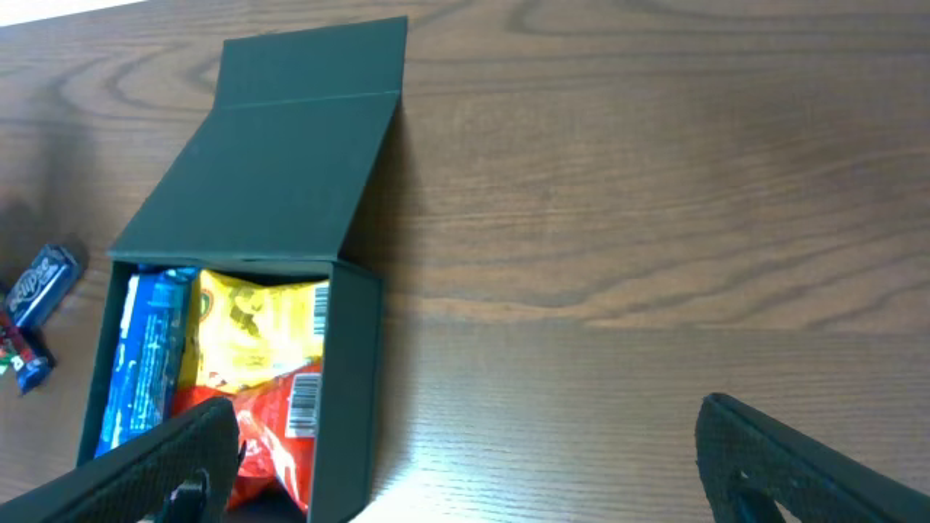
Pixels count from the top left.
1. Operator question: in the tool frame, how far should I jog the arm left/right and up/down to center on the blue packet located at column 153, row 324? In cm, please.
left 23.1, then down 11.9
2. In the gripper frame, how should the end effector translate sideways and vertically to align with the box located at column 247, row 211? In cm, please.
left 16.3, then down 4.4
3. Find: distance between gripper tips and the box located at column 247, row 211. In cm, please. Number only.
31.6
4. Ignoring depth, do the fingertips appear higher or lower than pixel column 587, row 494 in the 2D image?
higher
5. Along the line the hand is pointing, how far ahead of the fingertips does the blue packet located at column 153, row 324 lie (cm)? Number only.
22.4
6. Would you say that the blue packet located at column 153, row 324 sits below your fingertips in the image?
no
